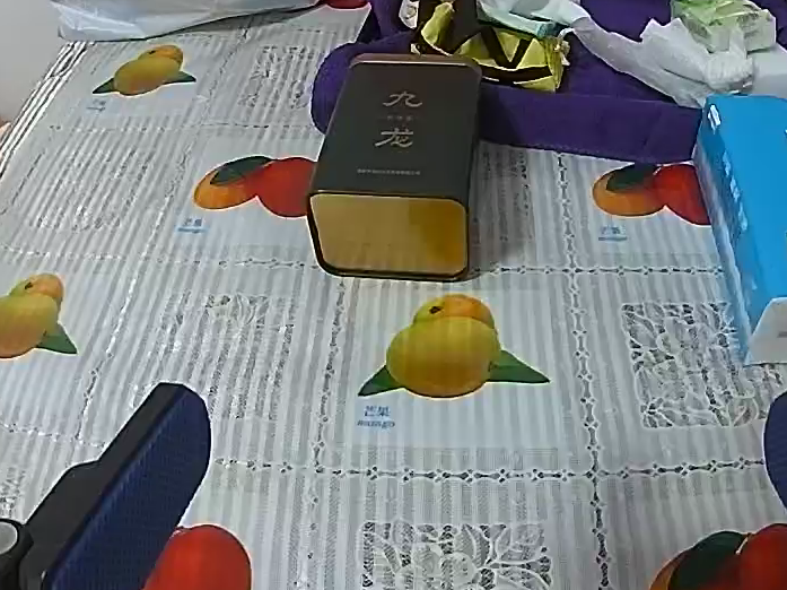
### To keep the yellow-black pouch from colliding with the green tissue packet at column 720, row 17, which sideways direction in the image should it not be moved, left or right?
right

### Which way does the purple towel at column 591, row 119 travel if it's shoved outward, away from the photo's middle, left or right?
right

### If you nudge a selection box from the yellow-black pouch to the green tissue packet at column 720, row 17 on this image using arrow keys, do you press left or right?
right

